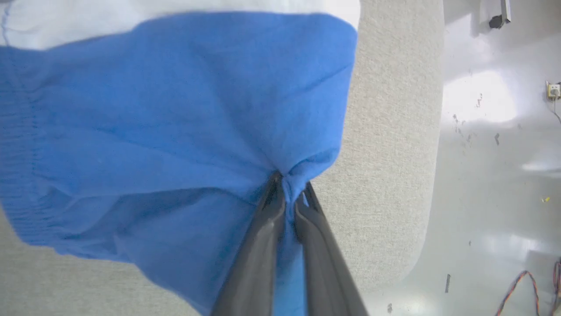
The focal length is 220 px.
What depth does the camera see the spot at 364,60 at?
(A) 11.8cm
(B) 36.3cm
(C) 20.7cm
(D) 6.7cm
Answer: (C)
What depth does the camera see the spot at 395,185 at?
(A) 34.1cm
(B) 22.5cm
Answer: (B)
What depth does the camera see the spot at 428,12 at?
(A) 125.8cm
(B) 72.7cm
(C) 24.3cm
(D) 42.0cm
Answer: (C)
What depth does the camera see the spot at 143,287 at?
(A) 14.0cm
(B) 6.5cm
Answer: (A)
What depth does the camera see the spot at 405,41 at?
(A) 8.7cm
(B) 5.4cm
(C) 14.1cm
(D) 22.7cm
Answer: (D)
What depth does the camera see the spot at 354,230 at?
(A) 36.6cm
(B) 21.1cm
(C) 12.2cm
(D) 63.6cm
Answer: (B)
